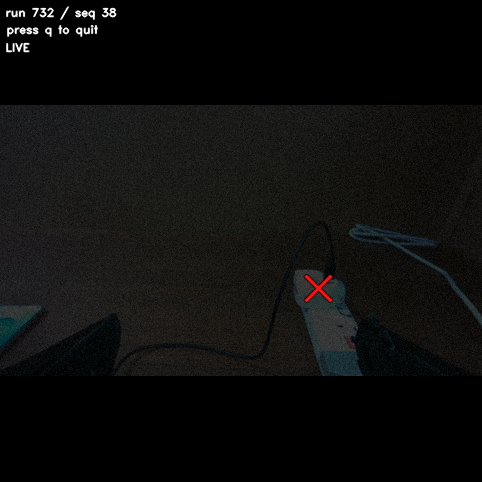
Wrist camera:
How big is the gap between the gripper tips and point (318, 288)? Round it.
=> 27 cm
